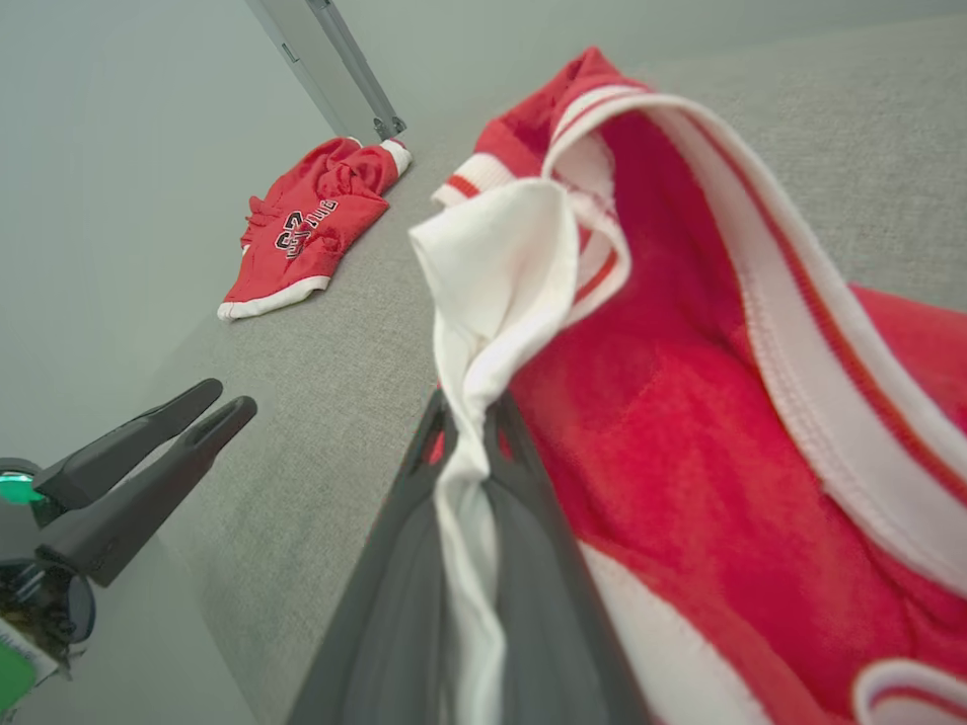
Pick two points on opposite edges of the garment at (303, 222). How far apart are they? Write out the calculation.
Real size ≈ 19.4 cm
Edges: (229, 319), (362, 146)
Apparent size = √((362 − 229)² + (319 − 146)²) = 218 px
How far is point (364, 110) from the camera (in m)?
1.086
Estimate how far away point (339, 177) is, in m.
0.417
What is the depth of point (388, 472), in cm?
22.6
